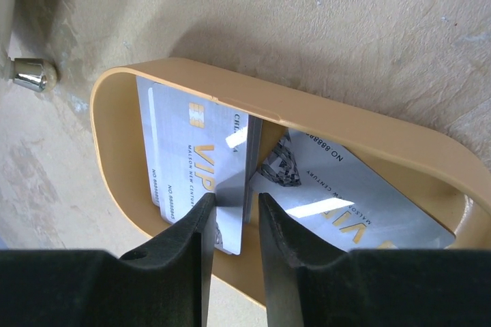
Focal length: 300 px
Query: Relative to my gripper, is the yellow tray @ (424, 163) on the left or the right?
Result: Right, no doubt.
